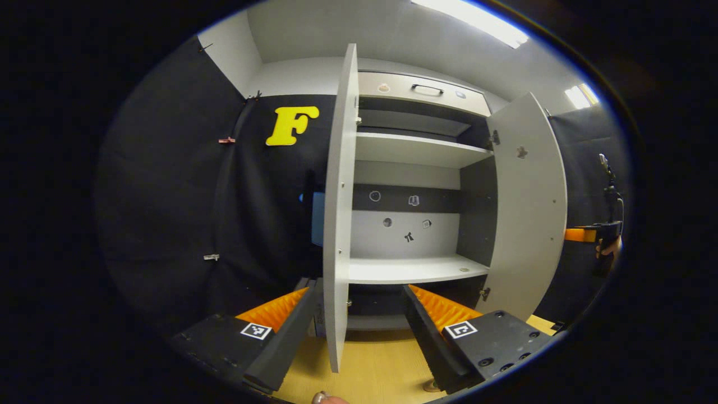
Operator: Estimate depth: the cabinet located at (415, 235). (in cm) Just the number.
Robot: 73.7
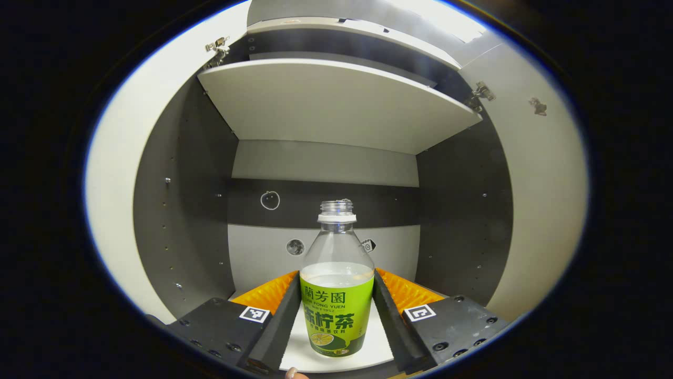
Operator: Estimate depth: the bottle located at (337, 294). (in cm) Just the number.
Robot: 9.8
